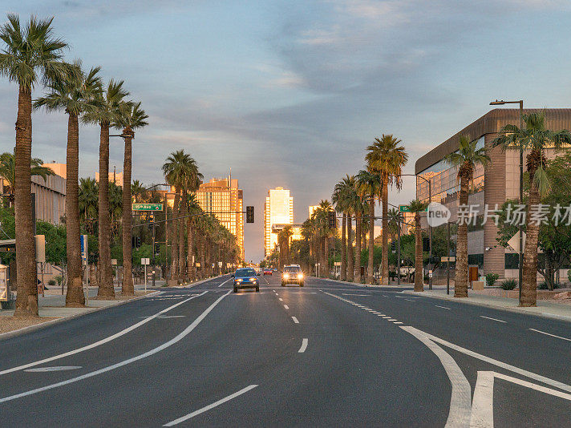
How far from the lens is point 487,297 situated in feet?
153

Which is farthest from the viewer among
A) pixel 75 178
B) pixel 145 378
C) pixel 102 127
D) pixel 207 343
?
pixel 102 127

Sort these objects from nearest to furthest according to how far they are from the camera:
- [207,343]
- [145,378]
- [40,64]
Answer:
1. [145,378]
2. [207,343]
3. [40,64]

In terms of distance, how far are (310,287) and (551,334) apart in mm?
47899

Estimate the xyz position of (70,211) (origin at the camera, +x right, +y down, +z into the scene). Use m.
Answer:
(-10.95, -0.10, 34.69)

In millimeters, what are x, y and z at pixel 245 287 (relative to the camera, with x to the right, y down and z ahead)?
(-3144, 5698, 52774)

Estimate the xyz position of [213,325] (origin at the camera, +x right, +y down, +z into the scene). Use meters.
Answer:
(-2.49, 3.89, 23.60)

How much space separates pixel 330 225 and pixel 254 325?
132ft

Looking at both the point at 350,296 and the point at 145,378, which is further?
the point at 350,296

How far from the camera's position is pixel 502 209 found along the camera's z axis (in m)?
55.0

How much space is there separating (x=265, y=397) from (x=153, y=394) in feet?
5.92

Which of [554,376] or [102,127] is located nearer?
[554,376]

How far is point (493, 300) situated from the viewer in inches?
1634

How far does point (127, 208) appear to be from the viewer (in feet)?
159

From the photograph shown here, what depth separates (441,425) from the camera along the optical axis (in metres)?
8.38

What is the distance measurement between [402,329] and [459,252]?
26403mm

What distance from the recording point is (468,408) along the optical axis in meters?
9.42

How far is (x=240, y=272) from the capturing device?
177 feet

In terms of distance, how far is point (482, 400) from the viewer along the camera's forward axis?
10.00 m

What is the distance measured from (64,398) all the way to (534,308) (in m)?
28.5

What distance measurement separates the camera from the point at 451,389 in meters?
11.0

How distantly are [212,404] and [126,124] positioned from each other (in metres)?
41.0

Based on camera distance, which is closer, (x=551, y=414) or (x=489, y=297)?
(x=551, y=414)
